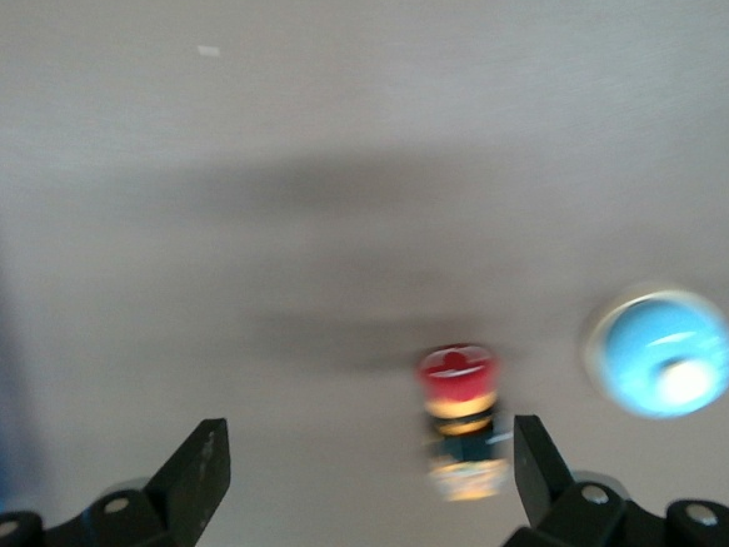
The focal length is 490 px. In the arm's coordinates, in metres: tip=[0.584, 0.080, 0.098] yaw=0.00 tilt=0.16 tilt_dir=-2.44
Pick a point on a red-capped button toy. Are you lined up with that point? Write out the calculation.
Red-capped button toy: at (458, 428)
Where the gripper would land: (404, 315)
Error right in the picture ≈ 0.030 m
Error up in the picture ≈ -0.053 m
Picture right, in the arm's axes = (cos(yaw), sin(yaw)) = (cos(0.00), sin(0.00)) = (1.000, 0.000)
Picture up, in the arm's axes = (-sin(yaw), cos(yaw)) = (0.000, 1.000)
Move = error right × picture right + error up × picture up = 0.030 × (1.000, 0.000) + (-0.053) × (0.000, 1.000) = (0.030, -0.053) m
Goal = tip + move = (0.584, 0.080) + (0.030, -0.053) = (0.614, 0.027) m
Length of the move = √(0.030² + (-0.053)²) = 0.061 m
Lined up (within 0.02 m)? 0.061 ≥ 0.02, so no
